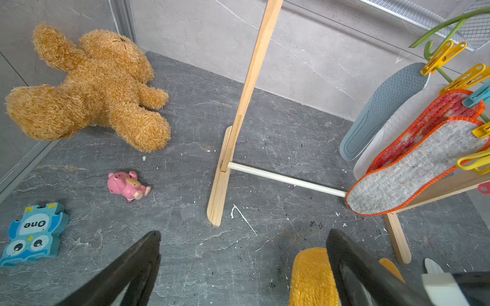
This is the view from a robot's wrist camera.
Query: Hey, is the blue-grey insole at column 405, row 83 within 0.3 meters of your fingertips right now? Write 1 for yes and 0 for no.
Result: 0
Query: Is the pink toy at column 123, row 184 at a distance of less than 0.1 meters from the tips of the gripper fingers? Write 1 for yes and 0 for no.
Result: 0
